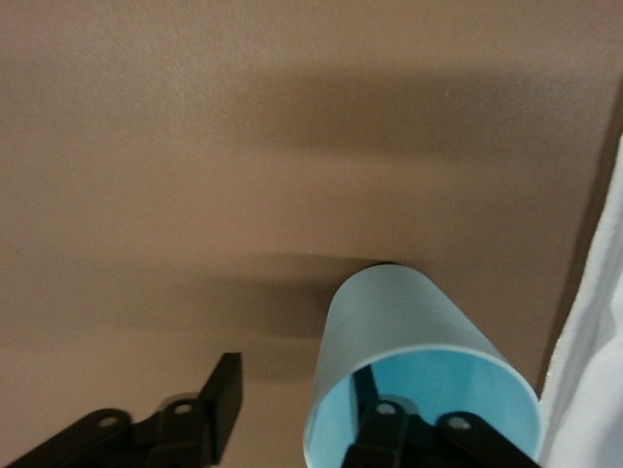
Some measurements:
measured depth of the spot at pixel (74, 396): 9 inches
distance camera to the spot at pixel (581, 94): 7 inches
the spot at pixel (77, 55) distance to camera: 7 inches
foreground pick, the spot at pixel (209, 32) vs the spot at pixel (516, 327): the spot at pixel (209, 32)
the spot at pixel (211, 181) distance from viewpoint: 7 inches
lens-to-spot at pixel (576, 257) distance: 8 inches
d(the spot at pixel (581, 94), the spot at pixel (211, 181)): 7 inches
